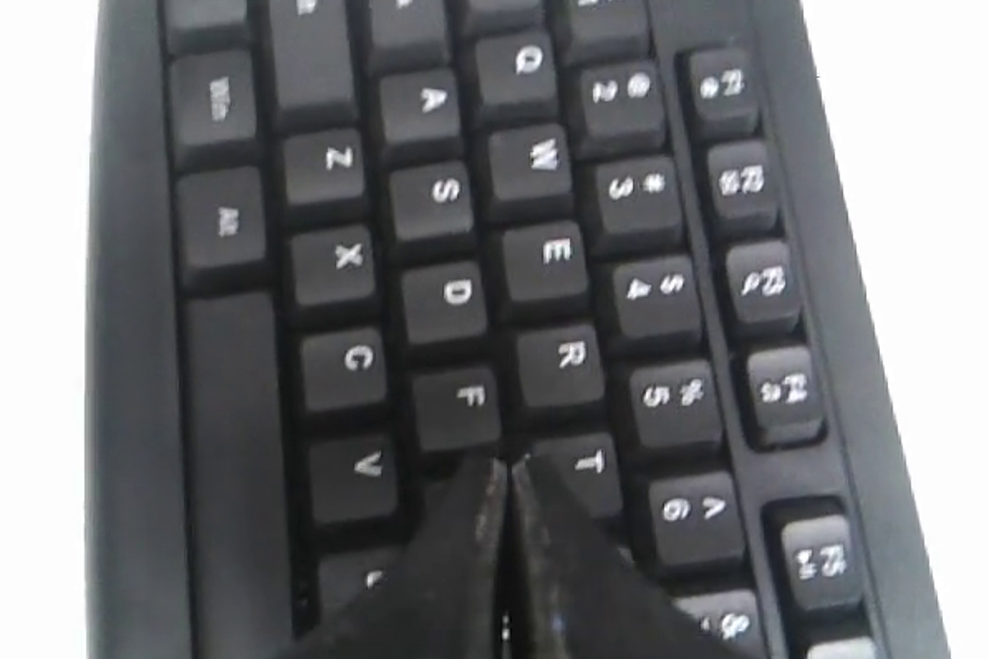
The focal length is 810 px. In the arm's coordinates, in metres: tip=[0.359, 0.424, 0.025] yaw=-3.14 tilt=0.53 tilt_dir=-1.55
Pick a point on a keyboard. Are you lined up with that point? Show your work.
Keyboard: at (423, 216)
Going straight down, the gripper lands at: (506, 547)
Gap right in the image ≈ -0.016 m
Gap up in the image ≈ 0.058 m
Image right, in the arm's axes = (cos(yaw), sin(yaw)) = (cos(-3.14), sin(-3.14)) = (-1.000, -0.002)
Image up, in the arm's axes = (-sin(yaw), cos(yaw)) = (0.002, -1.000)
Move = gap right · image right + gap up · image up = -0.016 · (-1.000, -0.002) + 0.058 · (0.002, -1.000) = (0.016, -0.058) m
Target = tip + move = (0.359, 0.424) + (0.016, -0.058) = (0.375, 0.366) m
Distance to move = √(0.016² + (-0.058)²) = 0.060 m
Lined up (within 0.02 m)? 0.060 ≥ 0.02, so no
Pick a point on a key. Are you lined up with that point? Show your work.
Key: at (212, 95)
Going straight down, the gripper lands at: (506, 547)
Gap right in the image ≈ -0.057 m
Gap up in the image ≈ 0.082 m
Image right, in the arm's axes = (cos(yaw), sin(yaw)) = (cos(-3.14), sin(-3.14)) = (-1.000, -0.002)
Image up, in the arm's axes = (-sin(yaw), cos(yaw)) = (0.002, -1.000)
Move = gap right · image right + gap up · image up = -0.057 · (-1.000, -0.002) + 0.082 · (0.002, -1.000) = (0.057, -0.082) m
Target = tip + move = (0.359, 0.424) + (0.057, -0.082) = (0.416, 0.342) m
Distance to move = √(0.057² + (-0.082)²) = 0.100 m
Lined up (within 0.02 m)? 0.100 ≥ 0.02, so no
